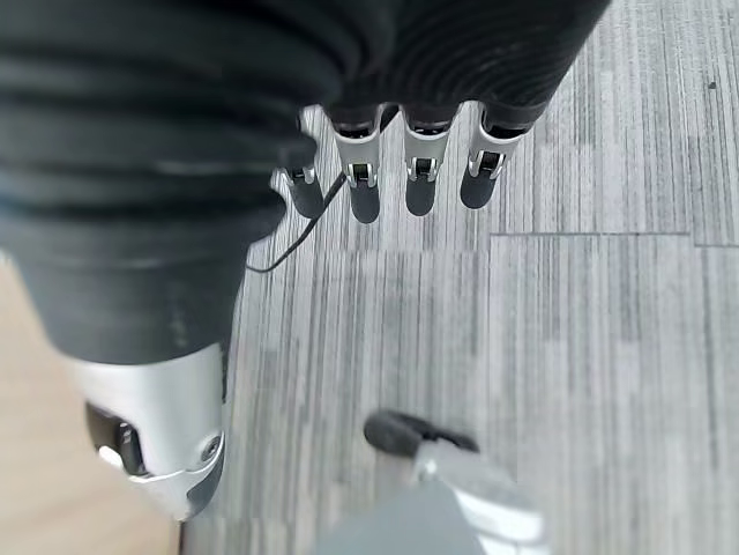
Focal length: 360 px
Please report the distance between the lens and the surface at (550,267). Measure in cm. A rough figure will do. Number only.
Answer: 61
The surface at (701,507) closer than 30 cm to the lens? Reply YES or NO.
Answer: NO
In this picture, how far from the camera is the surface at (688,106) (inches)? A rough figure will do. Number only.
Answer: 24
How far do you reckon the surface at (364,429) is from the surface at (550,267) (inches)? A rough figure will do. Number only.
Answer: 16
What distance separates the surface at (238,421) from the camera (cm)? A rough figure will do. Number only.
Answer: 66
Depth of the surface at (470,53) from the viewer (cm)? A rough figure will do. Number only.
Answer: 7
